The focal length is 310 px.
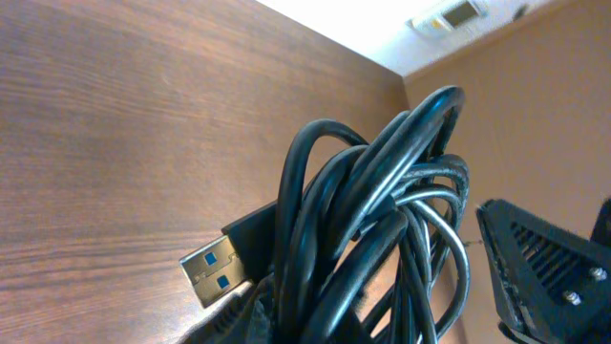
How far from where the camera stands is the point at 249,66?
48.6 centimetres

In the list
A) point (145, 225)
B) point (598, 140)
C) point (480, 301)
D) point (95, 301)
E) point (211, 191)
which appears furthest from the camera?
point (480, 301)

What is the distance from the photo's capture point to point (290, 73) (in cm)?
55.5

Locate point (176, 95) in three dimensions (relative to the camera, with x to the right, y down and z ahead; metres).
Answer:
(-0.162, -0.097, 0.385)

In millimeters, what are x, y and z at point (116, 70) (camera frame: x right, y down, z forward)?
(-210, -114, 341)

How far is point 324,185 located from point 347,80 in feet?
2.10

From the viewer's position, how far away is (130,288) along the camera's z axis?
296 mm

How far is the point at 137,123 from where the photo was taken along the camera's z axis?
1.125ft

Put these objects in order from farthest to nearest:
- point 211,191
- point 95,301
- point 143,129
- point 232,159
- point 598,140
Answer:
point 598,140
point 232,159
point 211,191
point 143,129
point 95,301

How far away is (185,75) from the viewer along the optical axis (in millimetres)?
401

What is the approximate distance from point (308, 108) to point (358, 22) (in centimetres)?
23.5

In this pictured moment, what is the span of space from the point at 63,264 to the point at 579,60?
3.110 ft

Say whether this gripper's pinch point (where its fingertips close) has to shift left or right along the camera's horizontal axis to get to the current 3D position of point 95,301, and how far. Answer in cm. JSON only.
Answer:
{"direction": "left", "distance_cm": 18.7}

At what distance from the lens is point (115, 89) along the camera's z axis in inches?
13.19

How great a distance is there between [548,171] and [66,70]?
2.871ft

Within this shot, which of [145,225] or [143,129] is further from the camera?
[143,129]

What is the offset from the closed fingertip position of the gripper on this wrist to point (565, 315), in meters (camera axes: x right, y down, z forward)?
(0.139, 0.042, 0.068)

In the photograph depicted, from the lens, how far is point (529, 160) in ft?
2.33

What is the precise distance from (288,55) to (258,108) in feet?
0.49

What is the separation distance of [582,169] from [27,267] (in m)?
0.91

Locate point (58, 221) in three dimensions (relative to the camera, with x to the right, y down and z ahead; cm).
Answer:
(-21.9, 4.3, 27.1)

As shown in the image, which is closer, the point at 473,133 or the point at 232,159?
the point at 232,159

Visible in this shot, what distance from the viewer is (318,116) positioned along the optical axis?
57.9 centimetres

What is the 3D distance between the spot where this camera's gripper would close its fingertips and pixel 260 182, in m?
0.35

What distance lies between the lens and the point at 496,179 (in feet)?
2.47

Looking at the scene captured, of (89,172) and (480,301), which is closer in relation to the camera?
(89,172)

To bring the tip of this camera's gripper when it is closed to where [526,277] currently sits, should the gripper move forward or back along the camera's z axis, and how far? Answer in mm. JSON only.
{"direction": "forward", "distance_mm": 77}
